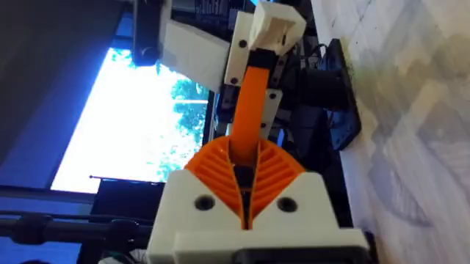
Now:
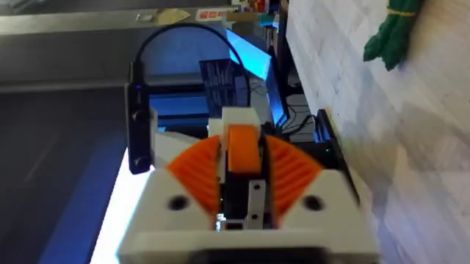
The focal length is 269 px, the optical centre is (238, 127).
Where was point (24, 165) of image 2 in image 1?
out of view
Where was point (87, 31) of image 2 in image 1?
out of view
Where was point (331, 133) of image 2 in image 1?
[343, 63]
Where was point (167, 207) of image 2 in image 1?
on the gripper
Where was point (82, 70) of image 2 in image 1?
out of view
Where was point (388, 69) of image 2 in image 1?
out of view
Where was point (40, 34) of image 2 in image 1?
out of view
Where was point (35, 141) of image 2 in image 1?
out of view
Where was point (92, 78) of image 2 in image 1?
out of view
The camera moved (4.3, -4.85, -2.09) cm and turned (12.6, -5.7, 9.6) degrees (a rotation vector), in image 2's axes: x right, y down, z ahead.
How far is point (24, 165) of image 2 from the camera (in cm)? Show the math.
Match in image 1: out of view, so can't triangulate
Estimated depth ≈ 257.0 cm
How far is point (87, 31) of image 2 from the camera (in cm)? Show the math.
Match in image 1: out of view, so can't triangulate
Estimated depth ≈ 245.8 cm
